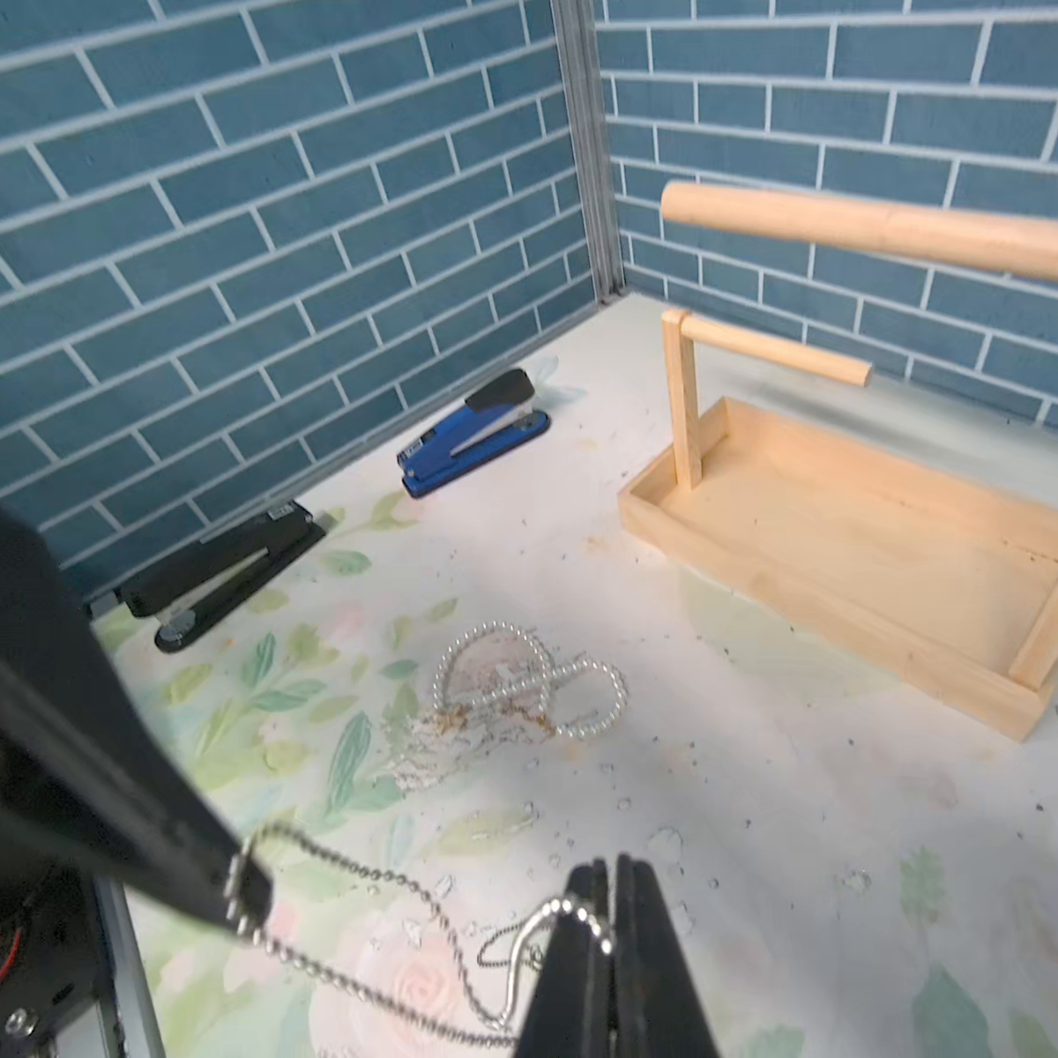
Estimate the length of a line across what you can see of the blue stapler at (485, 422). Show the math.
Real span ≈ 14.3 cm
Edge pixels: (400, 467), (532, 398)
Span in the image = √((532 - 400)² + (467 - 398)²) = 149 px
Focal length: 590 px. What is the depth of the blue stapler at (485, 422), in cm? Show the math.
Distance = focal length × real span / span in the image = 590 × 14.3 / 149 = 56.6 cm
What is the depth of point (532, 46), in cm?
65.7
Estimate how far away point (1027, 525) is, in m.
0.42
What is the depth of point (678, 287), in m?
0.79
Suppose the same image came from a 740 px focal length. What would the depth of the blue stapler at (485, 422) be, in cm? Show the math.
Distance = focal length × real span / span in the image = 740 × 14.3 / 149 = 71.0 cm
